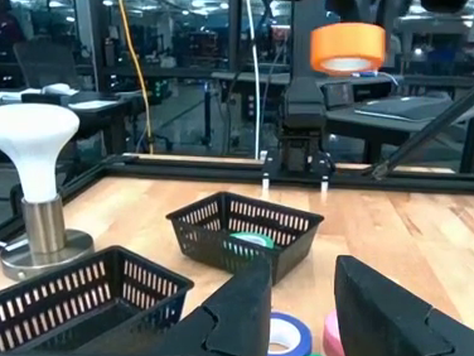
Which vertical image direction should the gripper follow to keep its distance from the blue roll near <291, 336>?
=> Up
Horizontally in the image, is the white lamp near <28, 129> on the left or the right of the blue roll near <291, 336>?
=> Left
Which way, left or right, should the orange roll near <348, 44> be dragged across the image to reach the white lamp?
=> Left
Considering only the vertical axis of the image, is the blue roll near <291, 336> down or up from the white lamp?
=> Down
